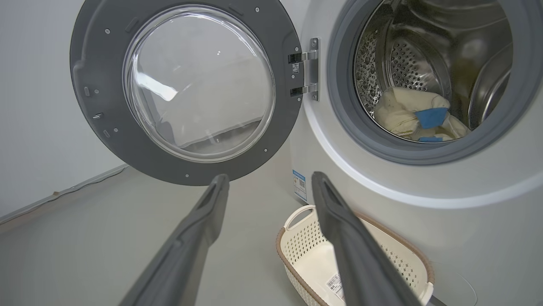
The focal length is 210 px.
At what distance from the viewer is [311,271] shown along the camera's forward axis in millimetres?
538

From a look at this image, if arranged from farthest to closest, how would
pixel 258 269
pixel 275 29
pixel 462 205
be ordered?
1. pixel 258 269
2. pixel 275 29
3. pixel 462 205

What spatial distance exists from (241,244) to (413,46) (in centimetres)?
76.8

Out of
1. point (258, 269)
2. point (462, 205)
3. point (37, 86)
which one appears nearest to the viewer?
point (462, 205)

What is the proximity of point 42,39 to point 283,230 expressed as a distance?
1050 mm

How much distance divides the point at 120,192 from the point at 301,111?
909mm

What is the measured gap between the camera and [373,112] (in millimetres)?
553

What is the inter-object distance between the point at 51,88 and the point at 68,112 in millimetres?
106

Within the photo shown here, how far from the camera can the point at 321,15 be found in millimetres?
418

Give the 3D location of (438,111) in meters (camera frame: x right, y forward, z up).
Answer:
(0.359, 0.437, 0.085)

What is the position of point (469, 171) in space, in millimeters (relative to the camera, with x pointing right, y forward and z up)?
(308, 311, -32)

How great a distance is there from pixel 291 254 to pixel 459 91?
63.0 centimetres

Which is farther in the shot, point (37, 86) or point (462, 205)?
point (37, 86)

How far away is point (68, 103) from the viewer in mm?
818

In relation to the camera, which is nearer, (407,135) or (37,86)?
(407,135)

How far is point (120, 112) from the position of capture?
0.381 m

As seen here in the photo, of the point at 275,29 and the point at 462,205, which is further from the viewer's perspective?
the point at 275,29

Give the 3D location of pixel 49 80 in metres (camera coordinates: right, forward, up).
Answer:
(-0.837, 0.757, 0.266)

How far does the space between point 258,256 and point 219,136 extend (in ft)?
1.225

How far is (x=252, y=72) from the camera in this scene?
1.398 feet

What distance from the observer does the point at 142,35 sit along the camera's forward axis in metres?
0.344

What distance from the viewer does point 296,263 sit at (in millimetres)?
557

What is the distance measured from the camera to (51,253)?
2.207ft
